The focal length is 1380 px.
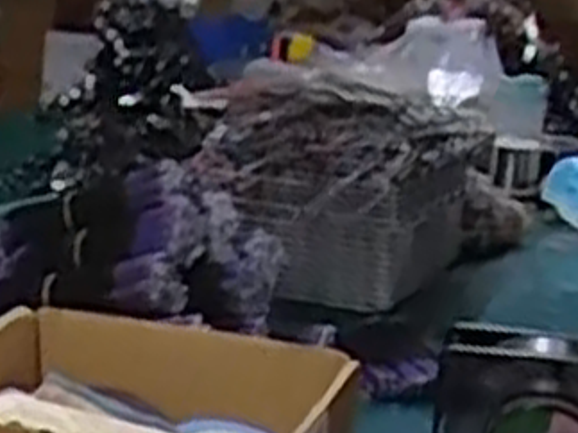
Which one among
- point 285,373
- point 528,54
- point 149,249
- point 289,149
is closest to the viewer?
point 285,373

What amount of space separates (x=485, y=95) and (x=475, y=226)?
0.51m

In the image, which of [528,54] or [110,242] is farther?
[528,54]

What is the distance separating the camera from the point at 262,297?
3.265 feet

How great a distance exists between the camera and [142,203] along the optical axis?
99.9 centimetres

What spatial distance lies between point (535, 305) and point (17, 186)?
619 mm

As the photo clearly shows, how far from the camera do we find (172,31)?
1947 millimetres

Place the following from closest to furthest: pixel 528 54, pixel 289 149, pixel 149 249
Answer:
pixel 149 249, pixel 289 149, pixel 528 54

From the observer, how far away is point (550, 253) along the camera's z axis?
5.018 ft

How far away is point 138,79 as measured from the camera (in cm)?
200.5

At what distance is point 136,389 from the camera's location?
0.88 m

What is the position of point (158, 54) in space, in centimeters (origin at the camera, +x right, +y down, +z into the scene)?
(-18.6, -23.0, 196.7)

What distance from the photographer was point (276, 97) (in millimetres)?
1156

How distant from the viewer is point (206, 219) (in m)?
1.02

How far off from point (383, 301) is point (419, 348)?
0.15 metres

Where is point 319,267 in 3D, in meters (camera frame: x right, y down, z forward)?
(0.026, 0.044, 1.197)

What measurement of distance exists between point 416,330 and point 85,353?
32.9cm

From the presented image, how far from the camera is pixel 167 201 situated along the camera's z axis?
3.281 feet

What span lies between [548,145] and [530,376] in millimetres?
1158

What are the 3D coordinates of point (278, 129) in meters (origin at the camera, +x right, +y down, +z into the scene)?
(-0.009, -0.073, 1.169)

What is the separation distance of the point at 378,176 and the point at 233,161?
0.13 meters

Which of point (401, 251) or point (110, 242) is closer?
point (110, 242)

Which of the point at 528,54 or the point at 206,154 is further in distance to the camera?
the point at 528,54
